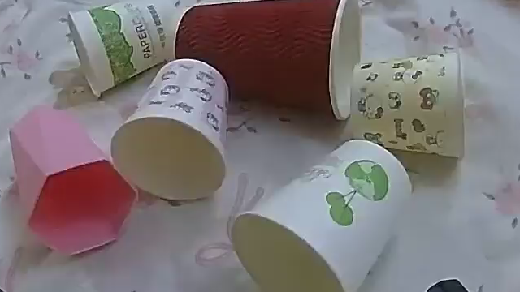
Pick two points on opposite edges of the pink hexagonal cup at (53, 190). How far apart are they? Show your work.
Real size ≈ 5.7 cm
Opposite edges: (24, 214), (102, 151)
Size in pixels = √((102 − 24)² + (214 − 151)²) = 100 px
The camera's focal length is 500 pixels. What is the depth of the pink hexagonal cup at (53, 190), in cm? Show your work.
Depth = focal length × real size / size in pixels = 500 × 5.7 / 100 = 28.5 cm
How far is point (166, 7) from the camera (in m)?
0.387
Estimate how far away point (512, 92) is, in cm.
31.1
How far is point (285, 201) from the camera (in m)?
0.229
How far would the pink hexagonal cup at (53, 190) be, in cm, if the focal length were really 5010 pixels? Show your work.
Depth = focal length × real size / size in pixels = 5010 × 5.7 / 100 = 285.6 cm
